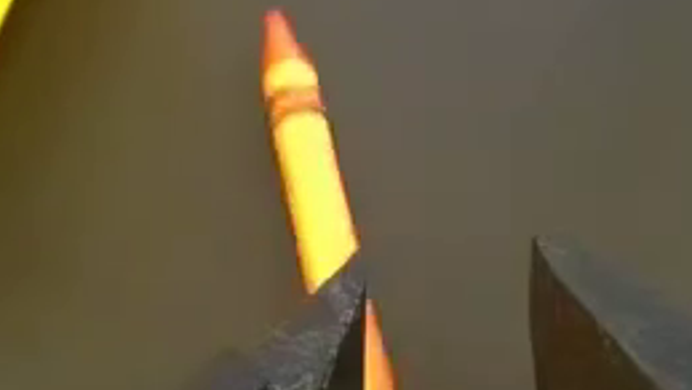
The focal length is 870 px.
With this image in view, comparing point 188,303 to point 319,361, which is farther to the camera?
point 188,303

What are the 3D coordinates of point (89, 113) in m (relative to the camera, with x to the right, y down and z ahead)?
(-0.046, -0.015, 0.154)

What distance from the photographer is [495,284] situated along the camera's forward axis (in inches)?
5.42

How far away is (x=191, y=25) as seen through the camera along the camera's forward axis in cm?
16.5

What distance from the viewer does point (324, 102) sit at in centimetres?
15.6

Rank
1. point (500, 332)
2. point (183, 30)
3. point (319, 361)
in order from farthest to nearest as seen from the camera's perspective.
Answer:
point (183, 30)
point (500, 332)
point (319, 361)

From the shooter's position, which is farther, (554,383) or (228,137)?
(228,137)

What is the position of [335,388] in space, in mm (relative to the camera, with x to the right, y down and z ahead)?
(-1, 17, 80)

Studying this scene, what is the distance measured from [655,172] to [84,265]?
0.10 meters

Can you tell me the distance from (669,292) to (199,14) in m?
0.10

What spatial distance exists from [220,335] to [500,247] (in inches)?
1.83

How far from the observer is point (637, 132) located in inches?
6.00

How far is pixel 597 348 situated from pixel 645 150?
0.08m

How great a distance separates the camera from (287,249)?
141 millimetres

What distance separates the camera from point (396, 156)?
15.0 cm

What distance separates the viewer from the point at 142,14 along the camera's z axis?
166mm

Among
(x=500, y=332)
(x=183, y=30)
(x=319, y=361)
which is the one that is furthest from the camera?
(x=183, y=30)

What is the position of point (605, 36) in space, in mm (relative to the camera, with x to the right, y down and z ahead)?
(50, -31, 164)

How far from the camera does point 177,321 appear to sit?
13.4 cm

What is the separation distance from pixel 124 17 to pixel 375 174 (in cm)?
6.0

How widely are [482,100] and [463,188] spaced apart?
0.064 feet

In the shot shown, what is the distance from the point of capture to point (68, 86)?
0.16m
